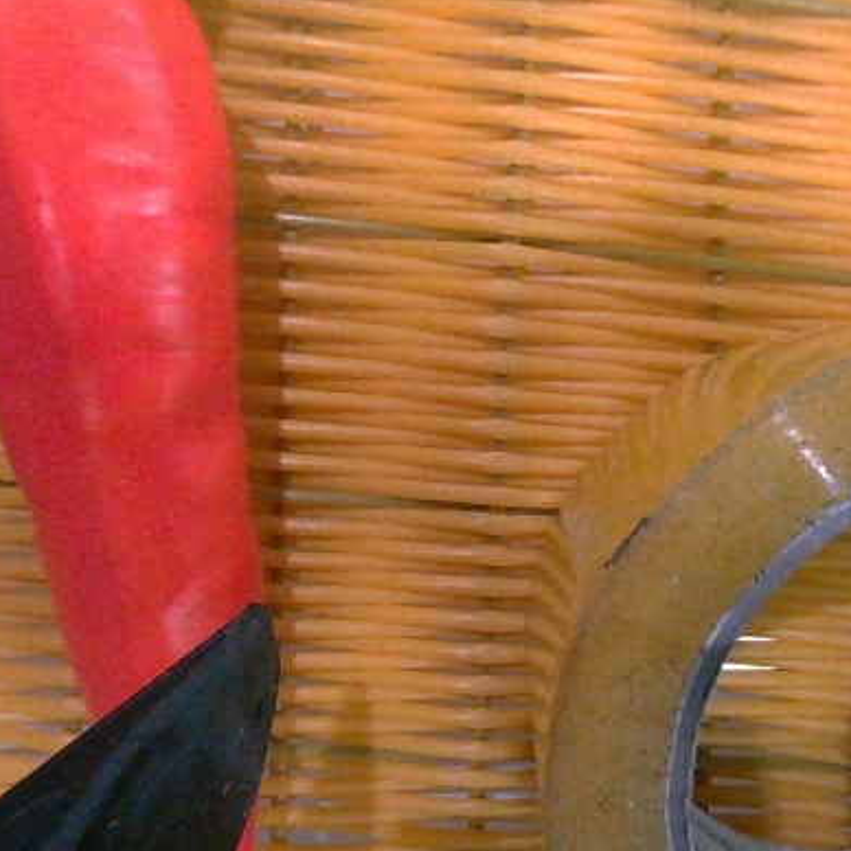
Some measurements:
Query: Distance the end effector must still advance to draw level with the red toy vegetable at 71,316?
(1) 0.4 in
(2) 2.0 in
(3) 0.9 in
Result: (3) 0.9 in
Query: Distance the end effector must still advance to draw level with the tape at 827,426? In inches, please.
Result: 0.2 in
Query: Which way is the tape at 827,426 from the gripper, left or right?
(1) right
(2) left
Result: (1) right
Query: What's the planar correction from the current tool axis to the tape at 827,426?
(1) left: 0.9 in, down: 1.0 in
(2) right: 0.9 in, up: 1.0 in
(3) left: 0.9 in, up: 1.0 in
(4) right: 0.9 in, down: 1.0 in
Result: (2) right: 0.9 in, up: 1.0 in
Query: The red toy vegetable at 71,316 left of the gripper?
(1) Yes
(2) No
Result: (1) Yes
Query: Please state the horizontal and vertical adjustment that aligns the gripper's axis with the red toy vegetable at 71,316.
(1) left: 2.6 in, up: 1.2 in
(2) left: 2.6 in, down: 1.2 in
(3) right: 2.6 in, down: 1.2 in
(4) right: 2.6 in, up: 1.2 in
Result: (1) left: 2.6 in, up: 1.2 in
